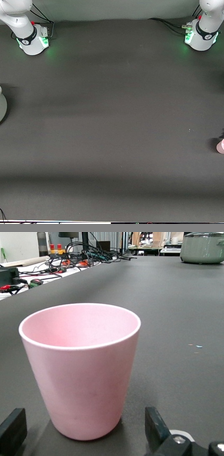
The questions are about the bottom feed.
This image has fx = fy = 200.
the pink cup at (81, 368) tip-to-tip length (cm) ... 9.7
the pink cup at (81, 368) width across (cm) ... 6.3
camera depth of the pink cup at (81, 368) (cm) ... 10.4
